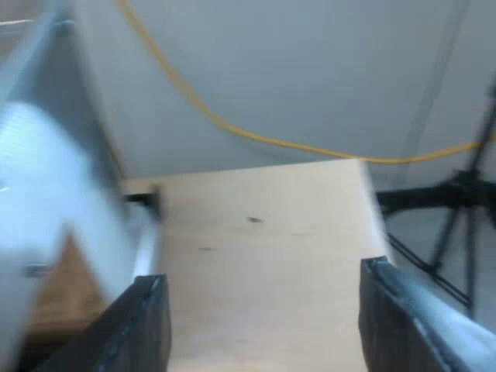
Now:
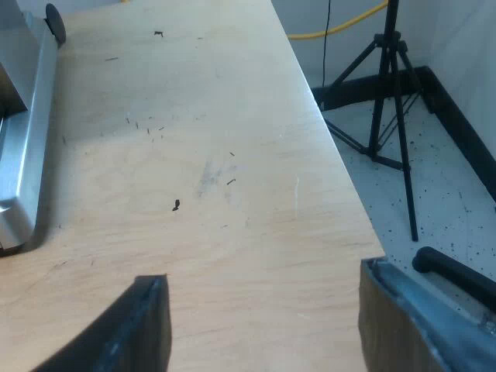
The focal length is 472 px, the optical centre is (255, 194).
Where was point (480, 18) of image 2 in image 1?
out of view
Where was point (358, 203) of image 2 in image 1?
out of view
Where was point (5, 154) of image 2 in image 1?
out of view
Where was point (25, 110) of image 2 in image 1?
hidden
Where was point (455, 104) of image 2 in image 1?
out of view
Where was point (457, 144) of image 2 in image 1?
out of view
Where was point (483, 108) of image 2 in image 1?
out of view
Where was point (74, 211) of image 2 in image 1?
out of view
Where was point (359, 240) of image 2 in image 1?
out of view
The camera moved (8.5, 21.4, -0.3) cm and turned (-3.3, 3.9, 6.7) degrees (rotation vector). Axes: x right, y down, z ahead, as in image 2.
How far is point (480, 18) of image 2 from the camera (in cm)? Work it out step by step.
In image 1: out of view, so can't triangulate
Depth by eye ≈ 118.7 cm
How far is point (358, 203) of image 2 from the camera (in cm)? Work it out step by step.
In image 1: out of view, so can't triangulate
Depth by eye ≈ 42.0 cm
